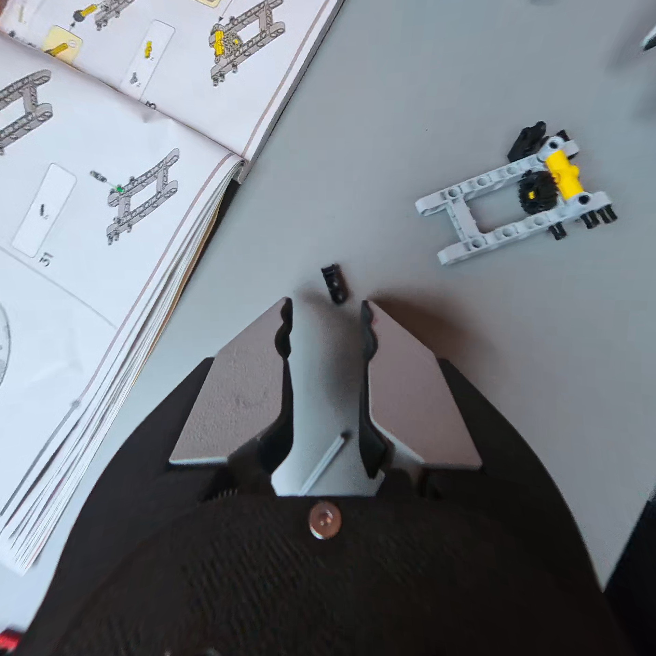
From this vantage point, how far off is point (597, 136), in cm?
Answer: Depth: 15.9 cm.
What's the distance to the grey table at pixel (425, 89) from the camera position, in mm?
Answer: The grey table at pixel (425, 89) sits about 166 mm away.
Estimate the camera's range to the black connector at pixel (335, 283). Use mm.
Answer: I'd say 155 mm.
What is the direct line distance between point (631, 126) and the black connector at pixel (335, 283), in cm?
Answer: Roughly 19.3 cm.
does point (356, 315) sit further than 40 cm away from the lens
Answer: no
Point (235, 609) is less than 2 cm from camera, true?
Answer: no
